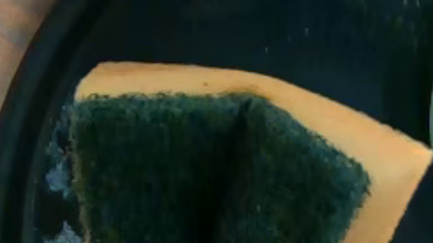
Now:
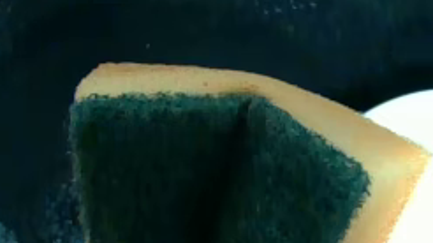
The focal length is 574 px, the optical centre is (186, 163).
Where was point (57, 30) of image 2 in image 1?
out of view
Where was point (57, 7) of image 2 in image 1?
out of view
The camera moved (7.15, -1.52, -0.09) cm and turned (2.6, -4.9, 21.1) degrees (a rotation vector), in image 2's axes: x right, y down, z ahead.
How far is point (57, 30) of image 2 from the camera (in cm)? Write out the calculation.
Same point in image 1: out of view, so can't triangulate
Depth by eye ~ 25.5 cm
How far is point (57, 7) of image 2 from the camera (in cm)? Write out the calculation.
Same point in image 1: out of view, so can't triangulate
Depth by eye ~ 25.5 cm
